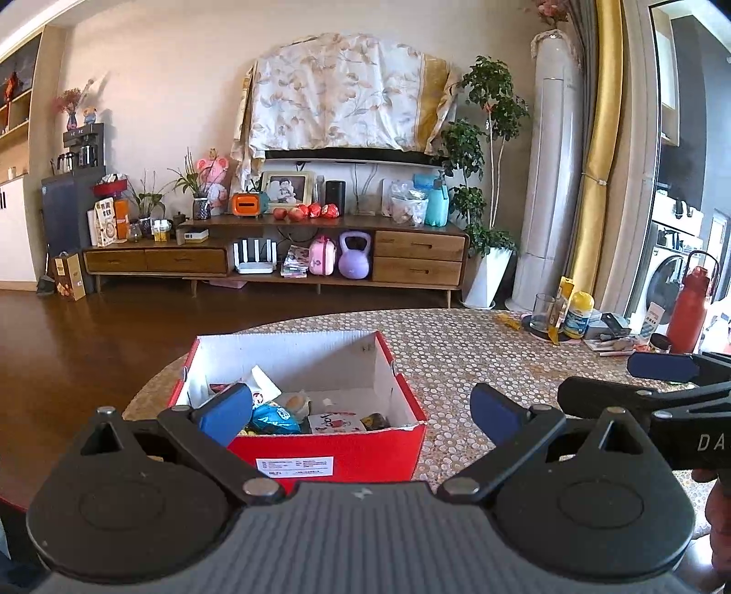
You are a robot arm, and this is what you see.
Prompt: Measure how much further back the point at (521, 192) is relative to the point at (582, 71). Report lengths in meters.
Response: around 0.60 metres

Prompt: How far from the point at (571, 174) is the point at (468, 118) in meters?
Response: around 0.68 metres

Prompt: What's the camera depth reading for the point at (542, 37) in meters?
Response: around 1.31 metres

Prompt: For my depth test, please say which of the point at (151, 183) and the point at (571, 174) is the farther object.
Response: the point at (151, 183)

